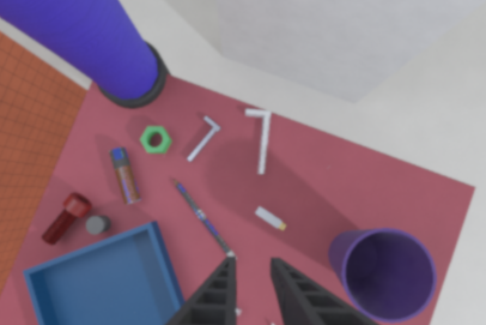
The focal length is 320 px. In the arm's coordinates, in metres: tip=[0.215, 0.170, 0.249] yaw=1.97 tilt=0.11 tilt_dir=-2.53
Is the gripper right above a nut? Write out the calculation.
Nut: pixel (149, 136)
Where the gripper would land: (244, 220)
Gap right in the picture ≈ -0.123 m
Gap up in the picture ≈ 0.104 m
Picture right, in the arm's axes = (cos(yaw), sin(yaw)) = (cos(1.97), sin(1.97)) = (-0.389, 0.921)
Picture up, in the arm's axes = (-sin(yaw), cos(yaw)) = (-0.921, -0.389)
Move = gap right × picture right + gap up × picture up = -0.123 × (-0.389, 0.921) + 0.104 × (-0.921, -0.389) = (-0.048, -0.154) m
Target = tip + move = (0.215, 0.170) + (-0.048, -0.154) = (0.167, 0.016) m
Length of the move = √((-0.048)² + (-0.154)²) = 0.161 m
Lined up (within 0.02 m)? 0.161 ≥ 0.02, so no
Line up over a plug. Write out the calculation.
Plug: pixel (271, 218)
Where the gripper would land: (244, 220)
Gap right in the picture ≈ 0.032 m
Gap up in the picture ≈ 0.003 m
Picture right, in the arm's axes = (cos(yaw), sin(yaw)) = (cos(1.97), sin(1.97)) = (-0.389, 0.921)
Picture up, in the arm's axes = (-sin(yaw), cos(yaw)) = (-0.921, -0.389)
Move = gap right × picture right + gap up × picture up = 0.032 × (-0.389, 0.921) + 0.003 × (-0.921, -0.389) = (-0.015, 0.028) m
Target = tip + move = (0.215, 0.170) + (-0.015, 0.028) = (0.200, 0.198) m
Length of the move = √((-0.015)² + 0.028²) = 0.032 m
Already lined up (within 0.02 m)? 0.032 ≥ 0.02, so no
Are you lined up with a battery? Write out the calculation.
Battery: pixel (125, 175)
Where the gripper would land: (244, 220)
Gap right in the picture ≈ -0.148 m
Gap up in the picture ≈ 0.053 m
Picture right, in the arm's axes = (cos(yaw), sin(yaw)) = (cos(1.97), sin(1.97)) = (-0.389, 0.921)
Picture up, in the arm's axes = (-sin(yaw), cos(yaw)) = (-0.921, -0.389)
Move = gap right × picture right + gap up × picture up = -0.148 × (-0.389, 0.921) + 0.053 × (-0.921, -0.389) = (0.009, -0.157) m
Target = tip + move = (0.215, 0.170) + (0.009, -0.157) = (0.224, 0.013) m
Length of the move = √(0.009² + (-0.157)²) = 0.157 m
Lined up (within 0.02 m)? 0.157 ≥ 0.02, so no
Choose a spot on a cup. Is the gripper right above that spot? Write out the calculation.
Cup: pixel (384, 272)
Where the gripper would land: (244, 220)
Gap right in the picture ≈ 0.159 m
Gap up in the picture ≈ -0.054 m
Picture right, in the arm's axes = (cos(yaw), sin(yaw)) = (cos(1.97), sin(1.97)) = (-0.389, 0.921)
Picture up, in the arm's axes = (-sin(yaw), cos(yaw)) = (-0.921, -0.389)
Move = gap right × picture right + gap up × picture up = 0.159 × (-0.389, 0.921) + (-0.054) × (-0.921, -0.389) = (-0.012, 0.167) m
Target = tip + move = (0.215, 0.170) + (-0.012, 0.167) = (0.203, 0.337) m
Length of the move = √((-0.012)² + 0.167²) = 0.167 m
Lined up (within 0.02 m)? 0.167 ≥ 0.02, so no
